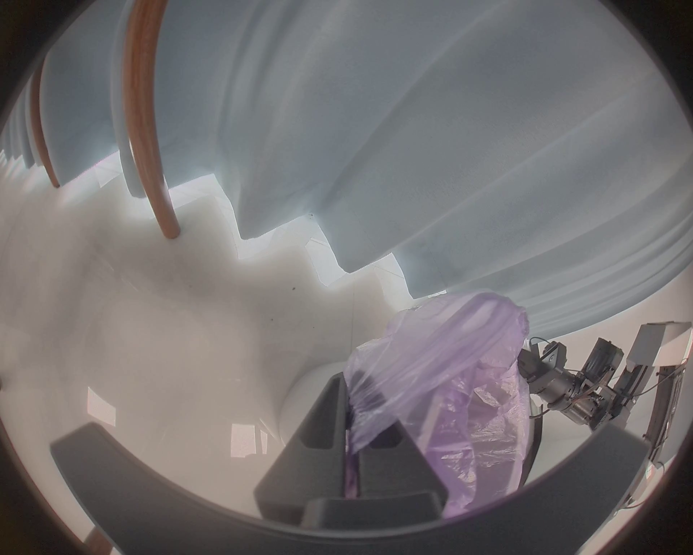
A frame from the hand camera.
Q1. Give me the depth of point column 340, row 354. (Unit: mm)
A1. 332 millimetres

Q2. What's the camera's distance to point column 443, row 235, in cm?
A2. 35.0 centimetres

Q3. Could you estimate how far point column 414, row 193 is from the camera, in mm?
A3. 211 millimetres

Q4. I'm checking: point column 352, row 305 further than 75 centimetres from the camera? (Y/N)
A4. N

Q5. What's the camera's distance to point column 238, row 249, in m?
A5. 0.298 metres

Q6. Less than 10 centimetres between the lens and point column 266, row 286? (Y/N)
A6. N

